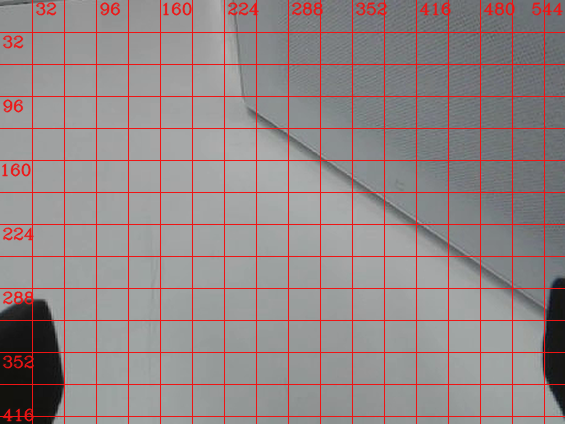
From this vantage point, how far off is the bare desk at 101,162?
0.520 meters

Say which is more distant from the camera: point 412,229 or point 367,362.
Point 412,229

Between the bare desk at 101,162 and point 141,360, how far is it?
0.193 meters

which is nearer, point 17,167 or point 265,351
Point 265,351

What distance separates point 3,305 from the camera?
0.433 meters

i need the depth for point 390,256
0.442 meters

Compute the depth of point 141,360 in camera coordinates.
0.400 meters

